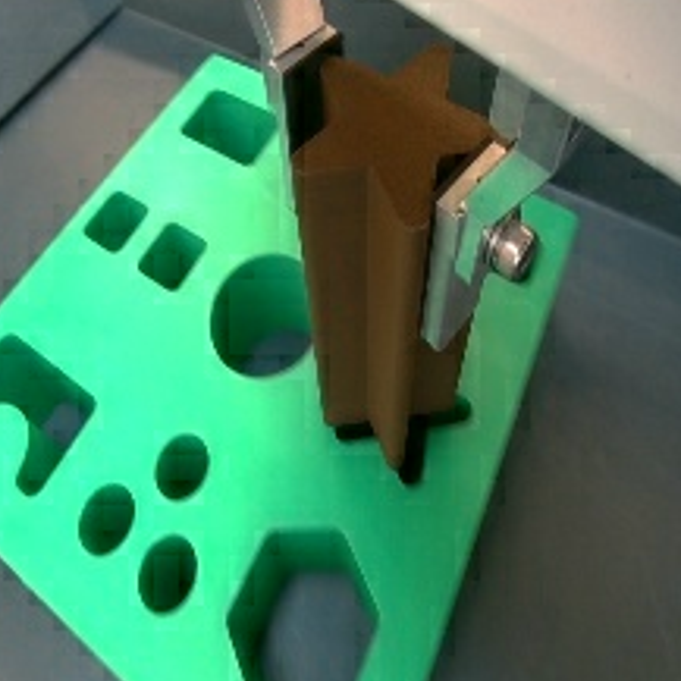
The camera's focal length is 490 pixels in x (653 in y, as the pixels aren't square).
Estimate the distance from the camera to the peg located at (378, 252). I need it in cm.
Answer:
12.7
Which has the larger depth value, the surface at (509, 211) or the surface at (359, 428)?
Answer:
surface at (359, 428)
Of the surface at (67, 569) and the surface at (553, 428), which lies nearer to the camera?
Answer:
surface at (67, 569)
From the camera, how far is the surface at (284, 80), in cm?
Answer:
13.3
